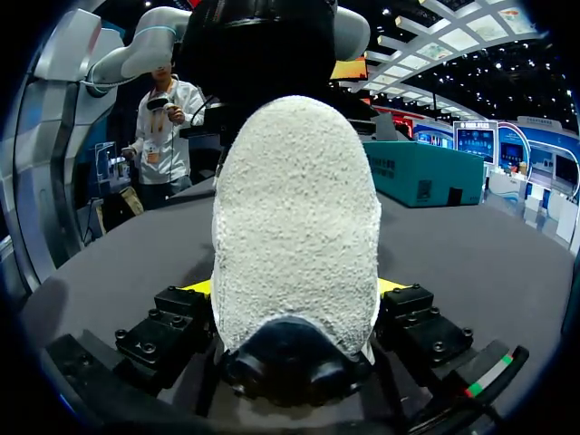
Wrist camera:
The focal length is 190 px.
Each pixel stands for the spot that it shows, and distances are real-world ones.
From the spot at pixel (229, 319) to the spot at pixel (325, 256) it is four centimetres.
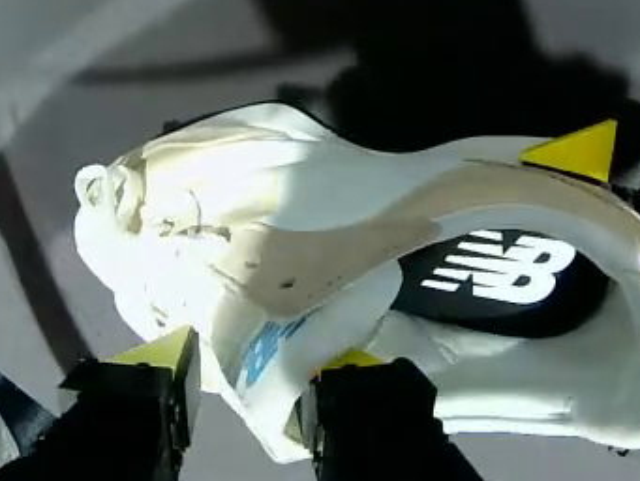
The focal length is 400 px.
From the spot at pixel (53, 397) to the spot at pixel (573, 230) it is sixty centimetres.
